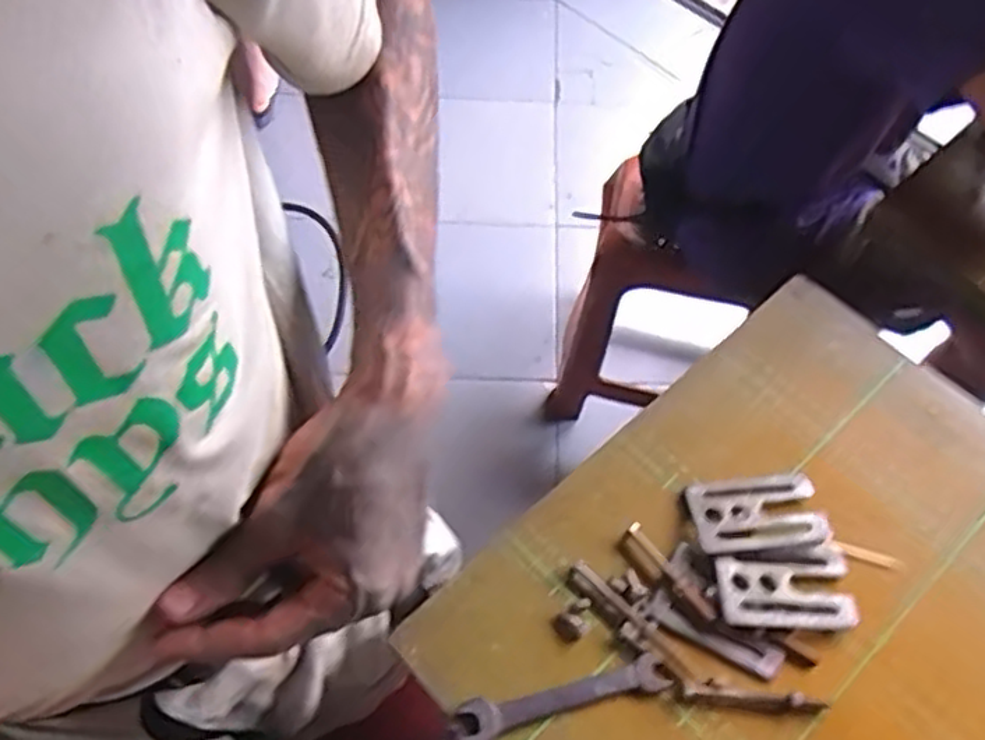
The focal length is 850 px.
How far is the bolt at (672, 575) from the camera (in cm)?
52.1
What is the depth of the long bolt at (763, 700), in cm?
48.5
